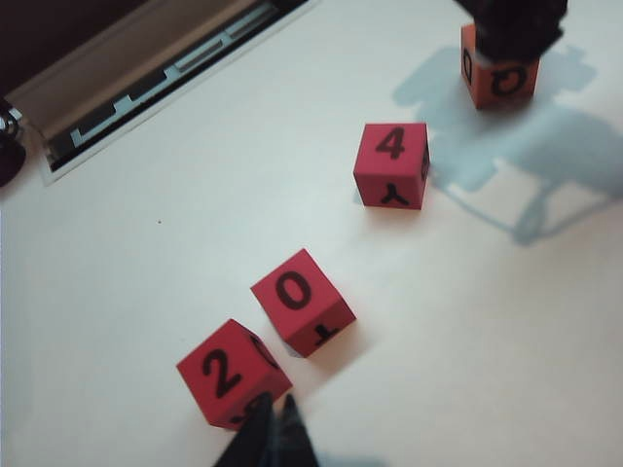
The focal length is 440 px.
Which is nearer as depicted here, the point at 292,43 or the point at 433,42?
the point at 433,42

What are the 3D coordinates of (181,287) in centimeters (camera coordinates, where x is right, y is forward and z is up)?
(-12.6, 40.3, -4.8)

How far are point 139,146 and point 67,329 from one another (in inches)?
8.42

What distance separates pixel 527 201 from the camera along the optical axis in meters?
0.350

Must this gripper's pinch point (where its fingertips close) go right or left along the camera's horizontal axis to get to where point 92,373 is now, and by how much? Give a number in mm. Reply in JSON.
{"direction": "left", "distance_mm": 188}

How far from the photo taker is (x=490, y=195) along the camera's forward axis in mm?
362

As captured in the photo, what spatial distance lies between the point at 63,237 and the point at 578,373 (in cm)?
48.6

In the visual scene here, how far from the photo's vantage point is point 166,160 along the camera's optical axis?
487 mm

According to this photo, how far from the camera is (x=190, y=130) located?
1.636 feet

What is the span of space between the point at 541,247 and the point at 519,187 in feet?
0.182

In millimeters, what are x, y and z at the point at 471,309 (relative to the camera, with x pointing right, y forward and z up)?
(111, 324, -55)

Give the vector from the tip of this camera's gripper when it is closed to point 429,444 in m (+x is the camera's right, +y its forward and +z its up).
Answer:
(0.081, 0.196, -0.100)

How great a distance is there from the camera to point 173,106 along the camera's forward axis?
526mm

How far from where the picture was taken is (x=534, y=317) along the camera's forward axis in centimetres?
30.9

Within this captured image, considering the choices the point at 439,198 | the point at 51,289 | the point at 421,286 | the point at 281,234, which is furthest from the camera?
the point at 51,289

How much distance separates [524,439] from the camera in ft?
0.913

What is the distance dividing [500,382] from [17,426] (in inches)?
15.73

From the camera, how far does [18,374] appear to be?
408 mm

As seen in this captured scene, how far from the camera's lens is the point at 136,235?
0.447m

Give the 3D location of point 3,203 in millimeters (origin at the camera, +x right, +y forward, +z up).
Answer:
(-378, 529, 37)

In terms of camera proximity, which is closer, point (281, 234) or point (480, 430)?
point (480, 430)

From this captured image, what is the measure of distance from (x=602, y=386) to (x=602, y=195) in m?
0.143

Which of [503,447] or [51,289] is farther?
[51,289]

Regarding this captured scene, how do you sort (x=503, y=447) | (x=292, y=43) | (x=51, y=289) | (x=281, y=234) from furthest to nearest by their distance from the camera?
1. (x=292, y=43)
2. (x=51, y=289)
3. (x=281, y=234)
4. (x=503, y=447)

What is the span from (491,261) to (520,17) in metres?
0.174

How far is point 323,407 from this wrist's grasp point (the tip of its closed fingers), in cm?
24.2

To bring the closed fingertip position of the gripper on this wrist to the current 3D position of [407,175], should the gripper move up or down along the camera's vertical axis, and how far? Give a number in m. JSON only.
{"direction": "up", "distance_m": 0.083}
